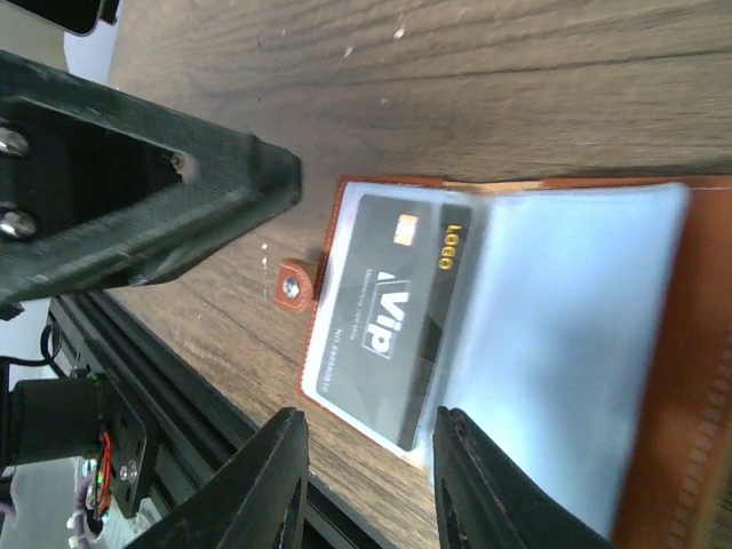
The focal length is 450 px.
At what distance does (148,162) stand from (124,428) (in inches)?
10.20

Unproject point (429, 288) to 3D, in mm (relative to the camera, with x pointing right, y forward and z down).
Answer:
(23, 154, 5)

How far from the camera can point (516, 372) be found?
0.128 metres

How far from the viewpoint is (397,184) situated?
6.95 inches

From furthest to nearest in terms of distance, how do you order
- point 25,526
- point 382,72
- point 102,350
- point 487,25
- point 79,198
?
point 25,526
point 102,350
point 382,72
point 487,25
point 79,198

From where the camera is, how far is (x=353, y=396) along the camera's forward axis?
175 millimetres

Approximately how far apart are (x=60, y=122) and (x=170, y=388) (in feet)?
0.773

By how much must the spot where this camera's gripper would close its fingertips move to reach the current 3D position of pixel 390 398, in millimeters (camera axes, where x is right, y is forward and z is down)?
(8, 66, 10)

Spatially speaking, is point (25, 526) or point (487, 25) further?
point (25, 526)

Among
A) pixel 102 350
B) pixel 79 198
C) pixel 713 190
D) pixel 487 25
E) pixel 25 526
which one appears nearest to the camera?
pixel 713 190

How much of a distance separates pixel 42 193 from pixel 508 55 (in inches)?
6.05

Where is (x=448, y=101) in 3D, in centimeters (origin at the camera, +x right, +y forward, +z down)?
(3.3, 17.3, -6.7)

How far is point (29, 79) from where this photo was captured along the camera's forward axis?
0.356 ft

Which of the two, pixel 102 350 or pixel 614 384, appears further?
pixel 102 350

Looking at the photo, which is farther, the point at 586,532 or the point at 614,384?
the point at 614,384

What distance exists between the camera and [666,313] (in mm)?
103

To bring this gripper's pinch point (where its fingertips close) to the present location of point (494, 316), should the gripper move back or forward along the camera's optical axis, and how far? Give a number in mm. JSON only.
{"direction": "forward", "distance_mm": 42}

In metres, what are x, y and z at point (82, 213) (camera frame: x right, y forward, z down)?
(-0.083, 0.130, -0.018)

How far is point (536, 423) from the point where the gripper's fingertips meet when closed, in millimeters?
52

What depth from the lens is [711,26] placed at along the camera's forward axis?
116mm

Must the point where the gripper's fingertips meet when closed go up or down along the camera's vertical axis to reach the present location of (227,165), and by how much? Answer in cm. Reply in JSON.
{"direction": "up", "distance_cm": 6.1}

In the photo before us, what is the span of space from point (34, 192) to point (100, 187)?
0.80 inches

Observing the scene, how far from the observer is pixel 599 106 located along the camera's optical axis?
0.133m

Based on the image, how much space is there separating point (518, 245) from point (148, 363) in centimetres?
31.2

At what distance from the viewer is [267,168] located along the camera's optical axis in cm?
11.7

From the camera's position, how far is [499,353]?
0.134 metres
